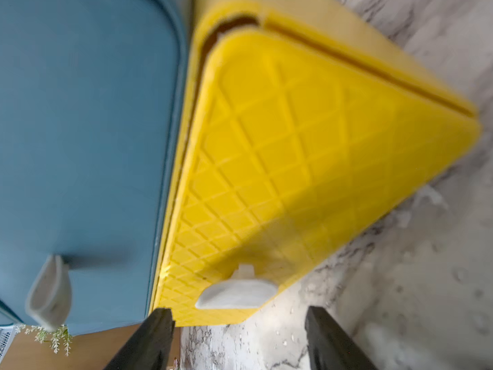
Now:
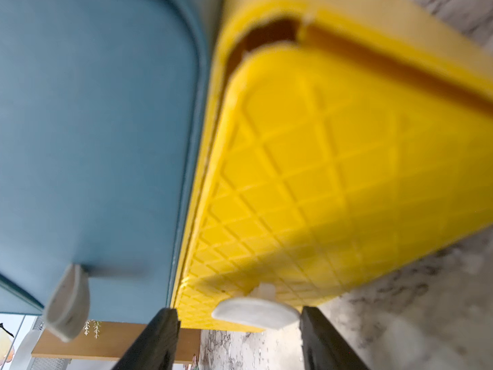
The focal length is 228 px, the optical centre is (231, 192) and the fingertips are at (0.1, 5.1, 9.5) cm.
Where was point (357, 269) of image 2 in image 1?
[324, 240]
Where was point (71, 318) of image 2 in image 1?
[56, 306]
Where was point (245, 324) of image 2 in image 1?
[228, 308]
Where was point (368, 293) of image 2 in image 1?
[330, 260]
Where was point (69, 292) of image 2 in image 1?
[52, 282]
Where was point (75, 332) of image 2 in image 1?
[59, 321]
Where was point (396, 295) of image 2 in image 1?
[351, 256]
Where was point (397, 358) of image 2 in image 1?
[354, 308]
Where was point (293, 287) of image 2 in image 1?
[269, 266]
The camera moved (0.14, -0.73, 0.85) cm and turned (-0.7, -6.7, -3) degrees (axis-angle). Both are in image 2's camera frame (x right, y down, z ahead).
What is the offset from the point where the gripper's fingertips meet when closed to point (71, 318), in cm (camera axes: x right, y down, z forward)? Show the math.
Match in image 1: (56, 306)
Lens distortion: small
With the camera's turn undone = (56, 306) rotated by (0.7, 6.7, 3) degrees = (91, 286)
Parallax in y = 286 − 318 = -32 px
Pixels from centre = 286 − 192 = 94 px
Depth = (focal length × move down − pixels from centre × move ahead) ÷ parallax = (228 × (-0.73) − 94 × 0.85) ÷ (-32) = (-166.44 − 79.9) ÷ (-32) = -246.34 ÷ (-32) = 7.7 cm
Right of the camera ≈ -5.4 cm
Down from the camera ≈ 4.0 cm
Offset = (right, down, depth) − fingertips = (-5.4, 4.0, 7.7) − (0.1, 5.1, 9.5) = (-5.5, -1.1, -1.8) cm
Between the fingers? no
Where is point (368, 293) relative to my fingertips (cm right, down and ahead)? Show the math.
Match in image 1: (330, 260)
Lens distortion: small
With the camera's turn undone = (330, 260) rotated by (0.7, 6.7, 3) degrees = (359, 267)
Parallax in y = 267 − 293 = -26 px
Pixels from centre = 267 − 192 = 75 px
Depth = (focal length × move down − pixels from centre × move ahead) ÷ parallax = (228 × (-0.73) − 75 × 0.85) ÷ (-26) = (-166.44 − 63.75) ÷ (-26) = -230.19 ÷ (-26) = 8.9 cm
Right of the camera ≈ 5.3 cm
Down from the camera ≈ 3.7 cm
Offset = (right, down, depth) − fingertips = (5.3, 3.7, 8.9) − (0.1, 5.1, 9.5) = (5.2, -1.4, -0.6) cm
Between the fingers? no
